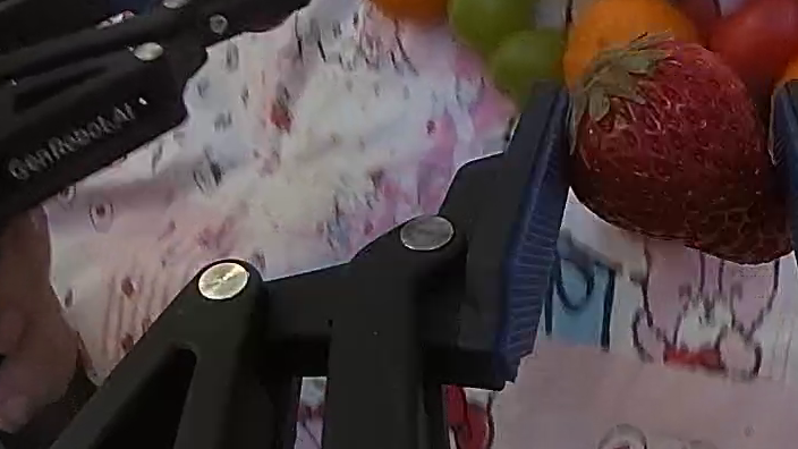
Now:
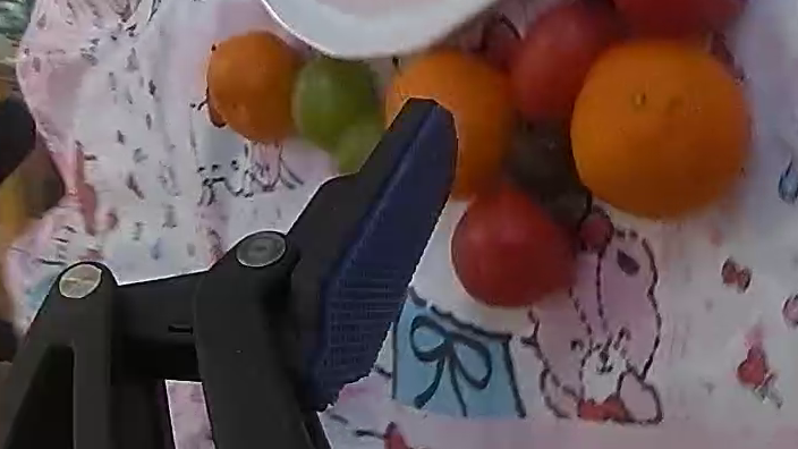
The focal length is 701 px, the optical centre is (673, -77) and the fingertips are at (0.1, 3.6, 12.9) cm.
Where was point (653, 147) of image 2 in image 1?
out of view
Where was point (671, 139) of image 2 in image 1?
out of view
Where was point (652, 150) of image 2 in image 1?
out of view
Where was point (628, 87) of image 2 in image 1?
out of view
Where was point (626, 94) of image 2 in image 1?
out of view
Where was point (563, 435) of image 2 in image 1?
[639, 375]
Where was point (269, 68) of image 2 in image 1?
out of view
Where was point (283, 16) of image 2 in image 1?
out of view
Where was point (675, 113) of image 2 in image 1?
out of view
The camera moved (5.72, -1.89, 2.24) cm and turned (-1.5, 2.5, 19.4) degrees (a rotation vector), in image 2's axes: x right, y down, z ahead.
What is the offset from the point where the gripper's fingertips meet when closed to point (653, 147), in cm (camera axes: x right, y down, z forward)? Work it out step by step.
In image 1: out of view, so can't triangulate
Estimated depth: about 14.7 cm
Right of the camera: about -0.4 cm
Down from the camera: about 4.9 cm
From the fingertips = (right, down, depth) - fingertips = (-0.4, 4.9, 14.7) - (0.1, 3.6, 12.9) = (-0.5, 1.3, 1.8) cm
If I closed now, would that point be between the fingertips? maybe
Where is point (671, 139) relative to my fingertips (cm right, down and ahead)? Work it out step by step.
In image 1: out of view, so can't triangulate
Estimated depth: about 14.7 cm
Right of the camera: about 0.0 cm
Down from the camera: about 4.7 cm
From the fingertips = (right, down, depth) - fingertips = (0.0, 4.7, 14.7) - (0.1, 3.6, 12.9) = (-0.1, 1.1, 1.8) cm
If I closed now, would that point be between the fingertips? maybe
